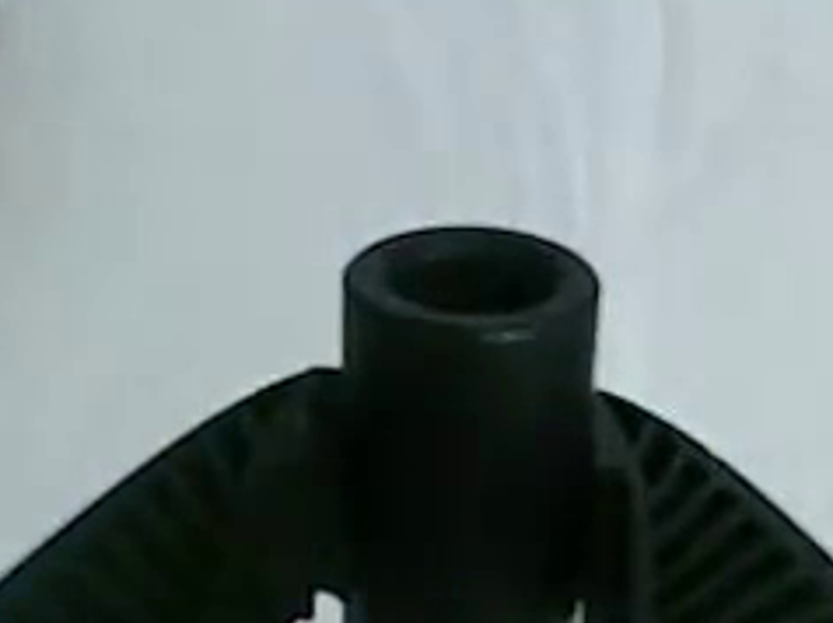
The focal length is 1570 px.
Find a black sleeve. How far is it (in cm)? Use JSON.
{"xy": [467, 334], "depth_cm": 11.4}
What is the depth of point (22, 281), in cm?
22.5
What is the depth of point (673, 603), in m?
0.106
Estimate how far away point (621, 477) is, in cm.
12.3
